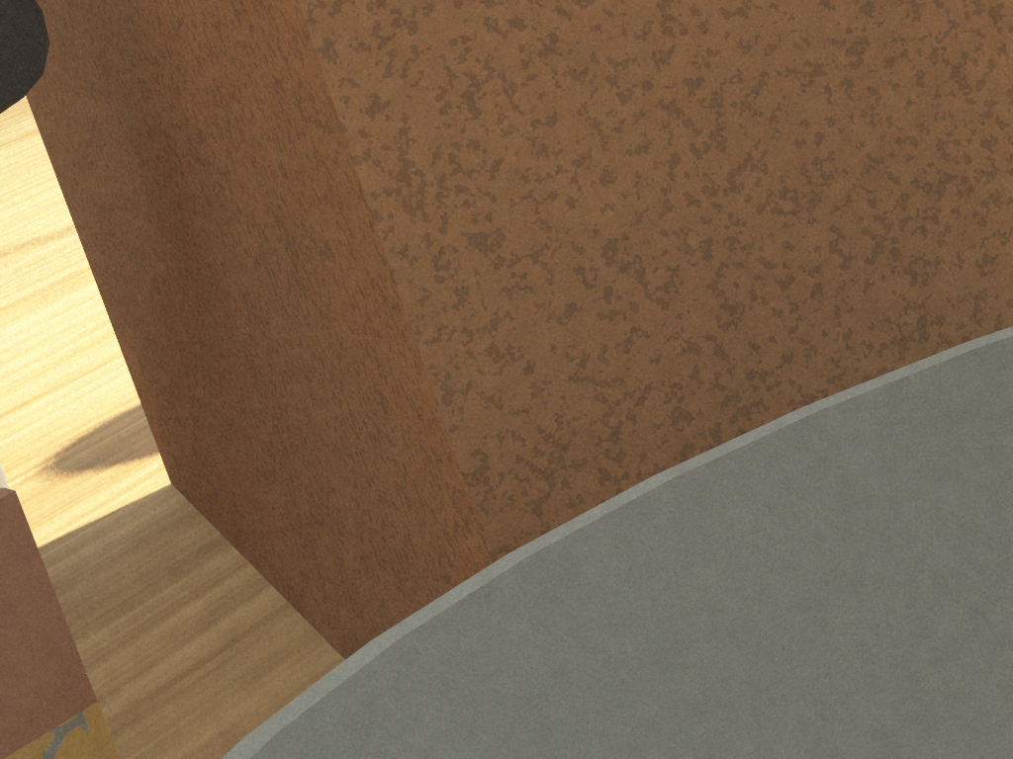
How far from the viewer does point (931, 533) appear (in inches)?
9.12

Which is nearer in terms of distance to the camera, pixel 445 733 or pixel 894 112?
pixel 445 733

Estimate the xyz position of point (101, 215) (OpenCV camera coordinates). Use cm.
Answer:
(-7.9, -3.2, 51.1)

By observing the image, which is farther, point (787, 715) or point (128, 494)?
point (128, 494)

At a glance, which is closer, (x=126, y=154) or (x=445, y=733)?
(x=445, y=733)

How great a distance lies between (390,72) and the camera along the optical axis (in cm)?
27.4

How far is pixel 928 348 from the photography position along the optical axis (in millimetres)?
297

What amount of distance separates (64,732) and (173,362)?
0.607 feet

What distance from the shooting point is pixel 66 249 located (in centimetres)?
100.3

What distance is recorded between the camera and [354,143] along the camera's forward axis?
0.274 metres

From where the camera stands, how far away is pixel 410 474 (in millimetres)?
311

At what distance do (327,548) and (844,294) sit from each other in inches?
4.96

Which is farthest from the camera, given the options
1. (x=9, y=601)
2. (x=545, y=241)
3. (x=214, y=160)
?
(x=214, y=160)

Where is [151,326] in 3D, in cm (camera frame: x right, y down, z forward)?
(-6.8, -1.0, 50.1)

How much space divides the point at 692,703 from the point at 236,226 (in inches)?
6.20

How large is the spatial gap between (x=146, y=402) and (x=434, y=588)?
0.820ft

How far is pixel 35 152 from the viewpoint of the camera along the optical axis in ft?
4.650

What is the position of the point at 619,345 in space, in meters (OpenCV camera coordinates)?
(0.012, -0.004, 0.286)

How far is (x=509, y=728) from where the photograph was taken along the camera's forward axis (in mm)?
212

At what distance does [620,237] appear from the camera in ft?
0.932

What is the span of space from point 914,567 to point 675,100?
7.3cm

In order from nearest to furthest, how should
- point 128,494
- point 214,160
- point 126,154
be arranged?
point 214,160, point 126,154, point 128,494

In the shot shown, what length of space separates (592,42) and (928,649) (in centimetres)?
8.3
